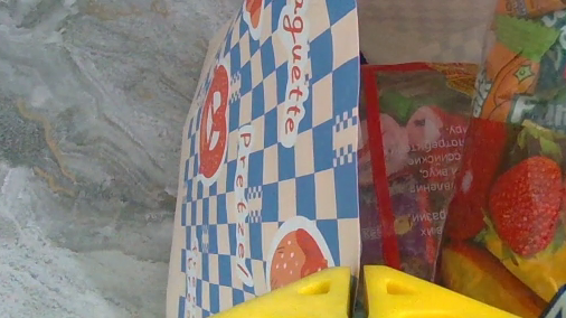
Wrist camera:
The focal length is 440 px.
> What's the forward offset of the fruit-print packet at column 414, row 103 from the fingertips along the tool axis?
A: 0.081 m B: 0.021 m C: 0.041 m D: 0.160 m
D
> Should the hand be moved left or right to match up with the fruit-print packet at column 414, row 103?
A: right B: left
A
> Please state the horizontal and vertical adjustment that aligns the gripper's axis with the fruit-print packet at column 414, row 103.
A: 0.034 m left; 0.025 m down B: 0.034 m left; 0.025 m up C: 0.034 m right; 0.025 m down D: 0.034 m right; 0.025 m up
C
